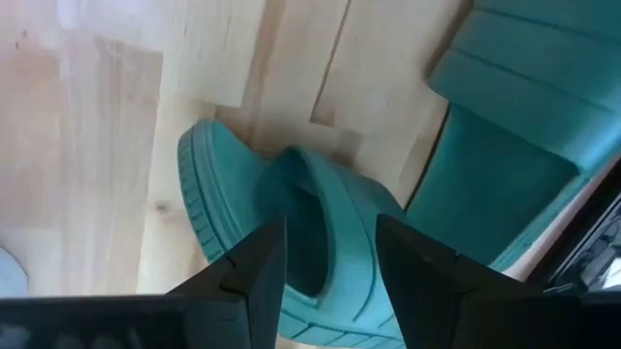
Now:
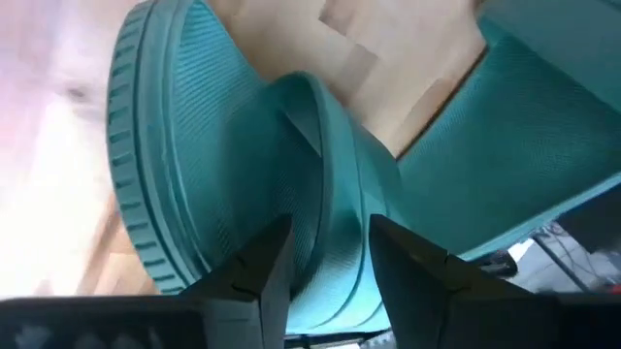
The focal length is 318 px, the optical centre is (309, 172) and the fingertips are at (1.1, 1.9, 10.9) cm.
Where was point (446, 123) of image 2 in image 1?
[439, 164]
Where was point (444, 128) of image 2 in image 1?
[438, 168]
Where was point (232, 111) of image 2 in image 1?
[253, 184]
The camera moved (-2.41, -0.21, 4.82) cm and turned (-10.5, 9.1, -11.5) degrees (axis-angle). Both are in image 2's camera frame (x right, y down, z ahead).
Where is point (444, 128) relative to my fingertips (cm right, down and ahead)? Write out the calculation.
Same point in image 1: (438, 168)
Lens distortion: small
With the camera's turn undone = (438, 168) rotated by (10.5, -9.1, 11.5) degrees = (388, 131)
Parallax in x = 388 - 444 = -56 px
Pixels from centre = 388 - 309 = 79 px
Depth = (focal length × move right - pixels from centre × move ahead) / parallax = (318 × (-2.41) - 79 × 4.82) / (-56) = (-766.38 - 380.78) / (-56) = -1147.16 / (-56) = 20.5 cm
Right of the camera = (x - centre x) × depth / focal length = (444 - 309) × 20.5 / 318 = 8.7 cm
Down from the camera = (y - centre y) × depth / focal length = (128 - 172) × 20.5 / 318 = -2.8 cm
From the fingertips = (right, down, depth) - fingertips = (8.7, -2.8, 20.5) - (1.1, 1.9, 10.9) = (7.6, -4.7, 9.6) cm
Between the fingers? no
